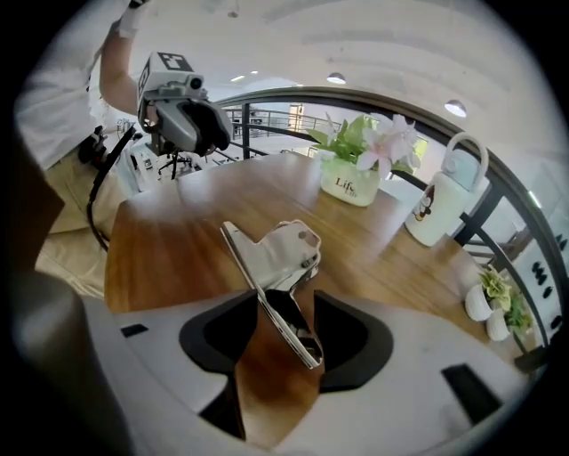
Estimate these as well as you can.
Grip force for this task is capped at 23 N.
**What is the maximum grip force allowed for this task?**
23 N

**I want to know how far the spot at pixel 349,311 is from the camera. No need to be exact.**
61 millimeters

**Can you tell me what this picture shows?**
A gripper reaches over a wooden table toward a shiny metal clip, with potted plants and a white bottle by a dark railing and a person holding another device on the left.

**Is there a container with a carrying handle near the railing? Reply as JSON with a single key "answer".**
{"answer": "yes"}

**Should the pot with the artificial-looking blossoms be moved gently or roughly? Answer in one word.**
Gently

**What distance is the spot at pixel 165,207 from the camera at? No need to be exact.**
199 millimeters

